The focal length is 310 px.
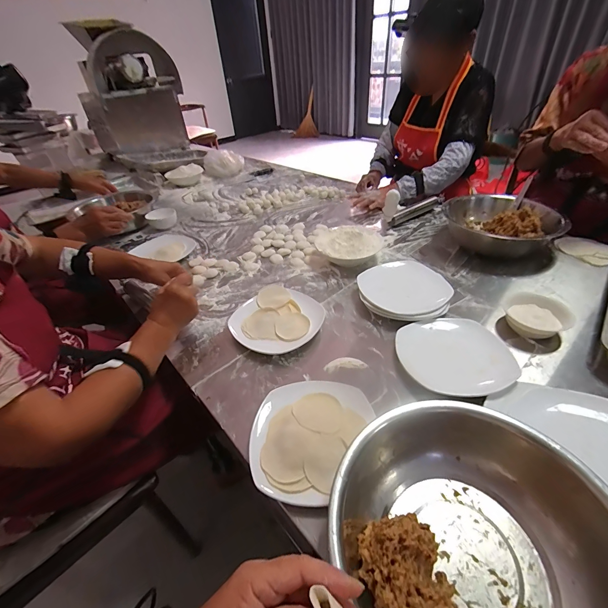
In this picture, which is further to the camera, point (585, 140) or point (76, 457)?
point (585, 140)

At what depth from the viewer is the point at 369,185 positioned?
45.29 inches

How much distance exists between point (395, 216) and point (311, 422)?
0.716 m

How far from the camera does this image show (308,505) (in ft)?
1.243

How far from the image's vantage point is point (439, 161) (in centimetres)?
99.7

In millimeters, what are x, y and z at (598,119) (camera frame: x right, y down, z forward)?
(638, -399, 676)

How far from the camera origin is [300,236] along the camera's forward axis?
943 millimetres

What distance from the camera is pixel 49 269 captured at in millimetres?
666

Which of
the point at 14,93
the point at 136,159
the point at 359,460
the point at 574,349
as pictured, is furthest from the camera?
the point at 136,159

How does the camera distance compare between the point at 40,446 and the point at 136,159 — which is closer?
the point at 40,446

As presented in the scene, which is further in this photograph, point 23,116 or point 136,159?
point 23,116

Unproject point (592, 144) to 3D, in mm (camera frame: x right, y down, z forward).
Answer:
(628, -347, 678)

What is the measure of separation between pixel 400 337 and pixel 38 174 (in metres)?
1.314

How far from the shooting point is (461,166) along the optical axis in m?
0.984

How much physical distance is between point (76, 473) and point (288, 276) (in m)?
0.551

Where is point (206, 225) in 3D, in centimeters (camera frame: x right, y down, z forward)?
(-33.5, -27.1, 107.6)

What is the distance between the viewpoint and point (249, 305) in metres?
0.683

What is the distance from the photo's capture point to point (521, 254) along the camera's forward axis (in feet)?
2.461

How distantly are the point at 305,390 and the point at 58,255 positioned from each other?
1.967 ft

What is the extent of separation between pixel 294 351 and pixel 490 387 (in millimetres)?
325

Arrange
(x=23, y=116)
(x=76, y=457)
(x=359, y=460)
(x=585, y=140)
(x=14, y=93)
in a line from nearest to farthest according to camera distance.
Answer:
(x=359, y=460) < (x=14, y=93) < (x=76, y=457) < (x=585, y=140) < (x=23, y=116)

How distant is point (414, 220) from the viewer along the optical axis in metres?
0.964

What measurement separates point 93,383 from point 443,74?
124.4 cm
